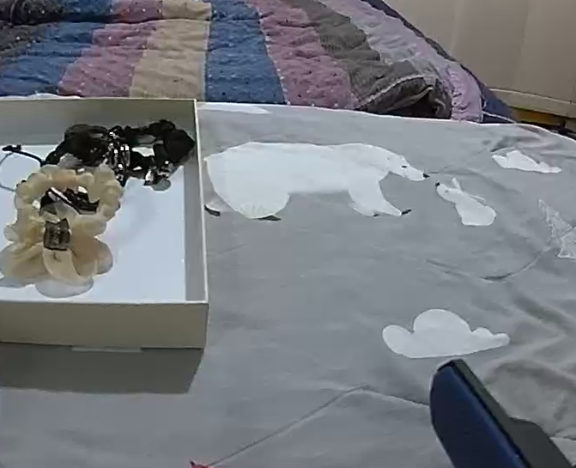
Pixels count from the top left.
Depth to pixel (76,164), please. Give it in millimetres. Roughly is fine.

382 millimeters

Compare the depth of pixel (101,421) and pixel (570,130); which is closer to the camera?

pixel (101,421)

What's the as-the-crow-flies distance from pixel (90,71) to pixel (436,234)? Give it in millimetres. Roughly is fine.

978 millimeters

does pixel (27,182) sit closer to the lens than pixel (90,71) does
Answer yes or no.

yes

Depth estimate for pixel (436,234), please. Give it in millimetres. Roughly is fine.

374 millimeters

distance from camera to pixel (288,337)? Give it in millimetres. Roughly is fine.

282 millimeters

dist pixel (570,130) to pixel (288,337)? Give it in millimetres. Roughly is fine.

2960 millimeters

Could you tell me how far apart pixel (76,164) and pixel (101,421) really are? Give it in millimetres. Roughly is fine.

227 millimeters

